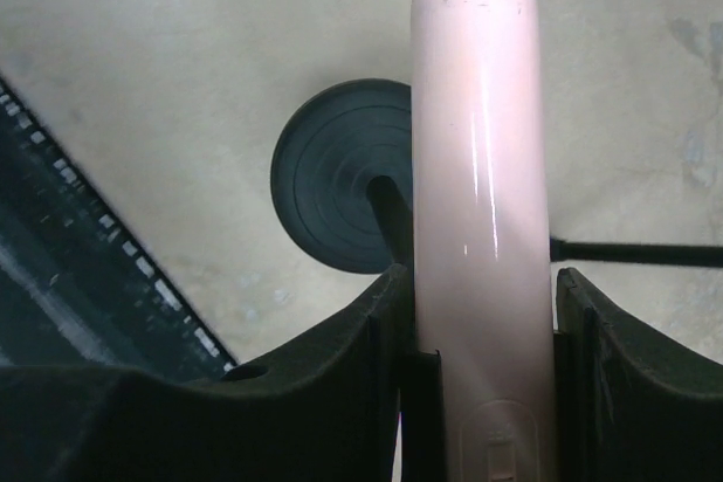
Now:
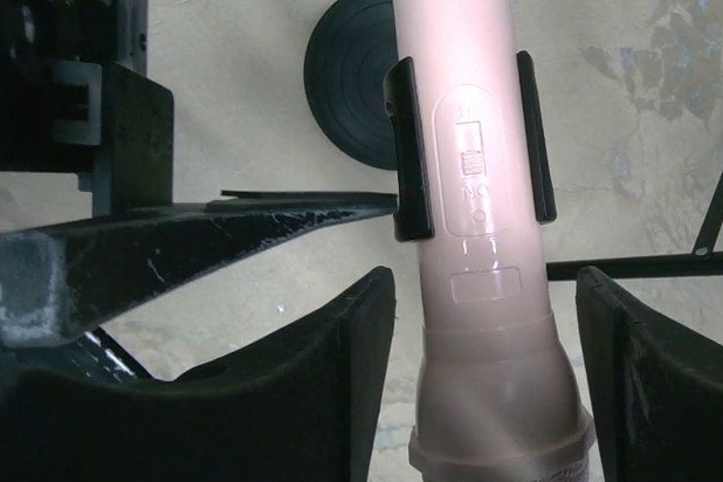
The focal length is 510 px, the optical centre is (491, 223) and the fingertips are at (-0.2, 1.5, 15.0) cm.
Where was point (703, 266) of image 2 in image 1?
out of view
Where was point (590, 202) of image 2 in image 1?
[655, 187]
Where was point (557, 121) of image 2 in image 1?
[632, 96]
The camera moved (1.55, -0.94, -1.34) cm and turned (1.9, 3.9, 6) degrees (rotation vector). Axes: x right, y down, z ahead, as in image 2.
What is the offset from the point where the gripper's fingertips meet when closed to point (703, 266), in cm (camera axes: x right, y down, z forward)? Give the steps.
Match in image 1: out of view, so can't triangulate
Depth by eye: about 27.0 cm
Right of the camera = (x - centre x) * depth / focal length = (703 - 491) * 27.0 / 510 = 11.2 cm
Down from the camera = (y - centre y) * depth / focal length = (266 - 223) * 27.0 / 510 = 2.3 cm
From the fingertips = (right, down, depth) - fingertips = (11.2, 2.3, 27.0) - (-0.2, 1.5, 15.0) = (11.4, 0.8, 12.0) cm
Between the fingers? no
